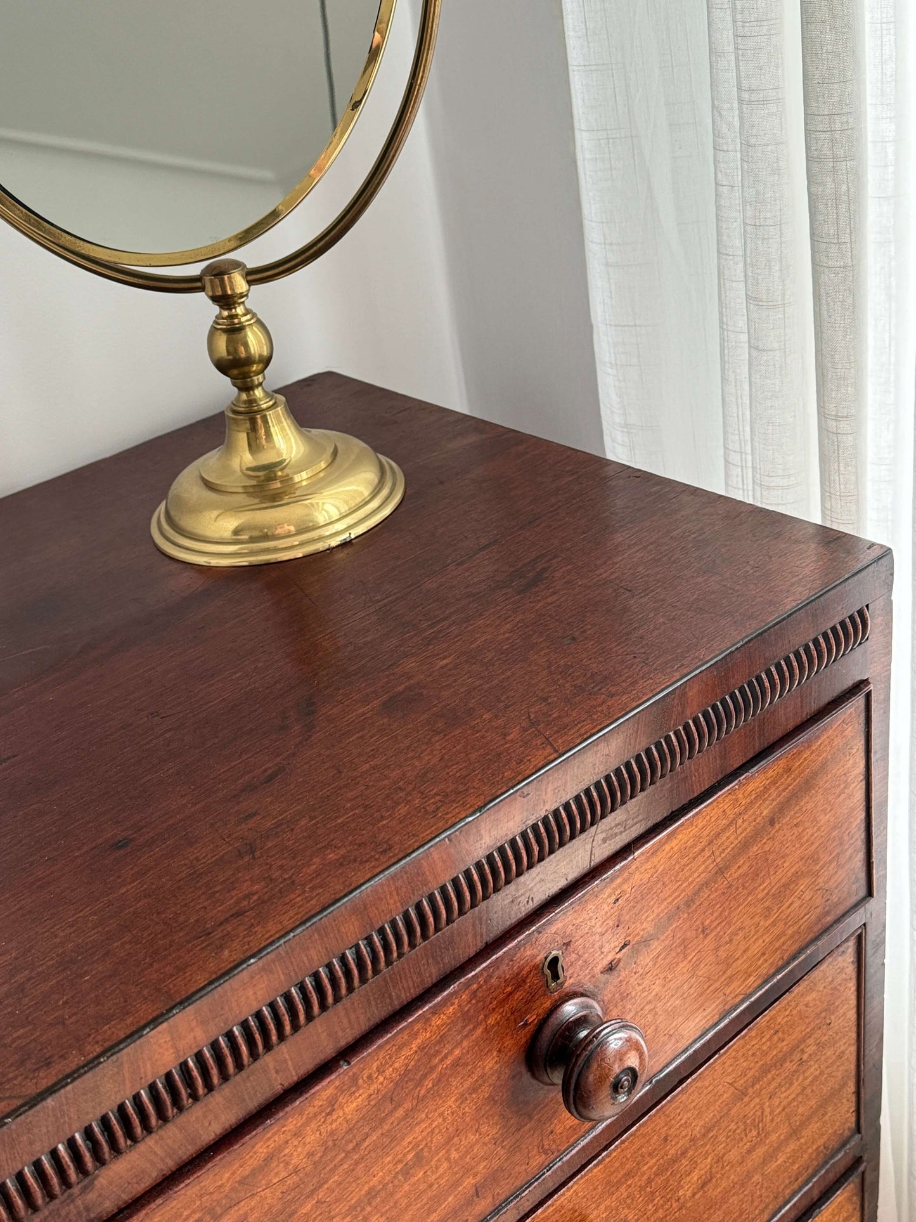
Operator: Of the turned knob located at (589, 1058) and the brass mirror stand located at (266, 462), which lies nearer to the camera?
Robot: Checking the turned knob located at (589, 1058) against the brass mirror stand located at (266, 462), the one with less depth is the turned knob.
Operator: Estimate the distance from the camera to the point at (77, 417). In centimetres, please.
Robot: The point at (77, 417) has a depth from the camera of 103.8 centimetres.
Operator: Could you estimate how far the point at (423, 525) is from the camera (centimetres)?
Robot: The point at (423, 525) has a depth from the camera of 89.1 centimetres.
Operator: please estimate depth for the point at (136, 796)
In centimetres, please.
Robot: The point at (136, 796) has a depth from the camera of 73.0 centimetres.
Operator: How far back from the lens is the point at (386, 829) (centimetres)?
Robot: The range from the camera to the point at (386, 829) is 69.3 centimetres.
